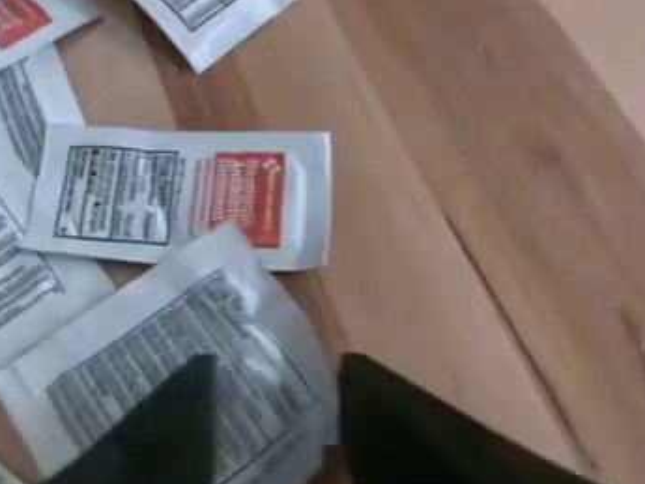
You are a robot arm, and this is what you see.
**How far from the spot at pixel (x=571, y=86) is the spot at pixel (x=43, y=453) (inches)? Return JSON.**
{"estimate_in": 5.0}

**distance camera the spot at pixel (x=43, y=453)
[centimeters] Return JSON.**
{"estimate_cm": 10.3}

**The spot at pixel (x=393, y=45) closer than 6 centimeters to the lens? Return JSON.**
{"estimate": false}

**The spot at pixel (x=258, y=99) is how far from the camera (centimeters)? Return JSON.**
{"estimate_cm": 13.4}

